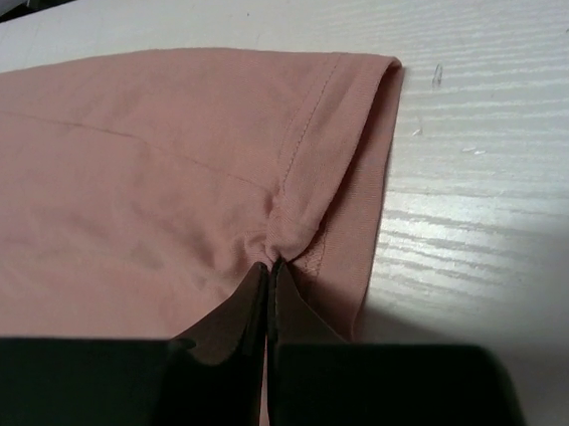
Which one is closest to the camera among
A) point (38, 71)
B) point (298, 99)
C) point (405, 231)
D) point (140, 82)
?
point (405, 231)

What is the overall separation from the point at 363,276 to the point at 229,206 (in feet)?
0.214

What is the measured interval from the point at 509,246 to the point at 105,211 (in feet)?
0.615

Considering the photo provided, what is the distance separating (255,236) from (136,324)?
79 millimetres

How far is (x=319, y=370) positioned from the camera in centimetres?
3.2

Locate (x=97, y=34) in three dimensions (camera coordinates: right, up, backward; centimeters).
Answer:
(-11.3, 10.7, -23.9)

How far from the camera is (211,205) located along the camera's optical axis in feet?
0.571

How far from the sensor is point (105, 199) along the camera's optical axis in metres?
0.210

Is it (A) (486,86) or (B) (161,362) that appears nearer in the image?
(B) (161,362)

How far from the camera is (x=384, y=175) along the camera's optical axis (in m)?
0.137

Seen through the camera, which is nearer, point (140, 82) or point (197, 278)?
point (197, 278)

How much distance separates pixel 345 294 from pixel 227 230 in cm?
5.8

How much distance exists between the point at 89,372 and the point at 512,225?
0.389 feet

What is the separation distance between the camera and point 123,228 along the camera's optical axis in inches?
7.84

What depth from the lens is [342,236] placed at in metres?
0.142

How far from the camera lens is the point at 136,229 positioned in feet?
0.635

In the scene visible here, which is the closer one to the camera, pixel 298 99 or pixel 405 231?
pixel 405 231

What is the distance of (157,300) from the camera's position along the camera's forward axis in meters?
0.183

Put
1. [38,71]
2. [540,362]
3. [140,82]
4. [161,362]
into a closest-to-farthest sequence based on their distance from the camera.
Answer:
[161,362] → [540,362] → [140,82] → [38,71]

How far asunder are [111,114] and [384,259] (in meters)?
0.171

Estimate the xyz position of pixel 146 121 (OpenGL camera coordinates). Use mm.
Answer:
(-71, 47, -203)

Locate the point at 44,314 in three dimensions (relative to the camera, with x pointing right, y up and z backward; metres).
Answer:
(-0.139, -0.059, -0.226)

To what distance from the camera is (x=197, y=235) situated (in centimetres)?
17.5
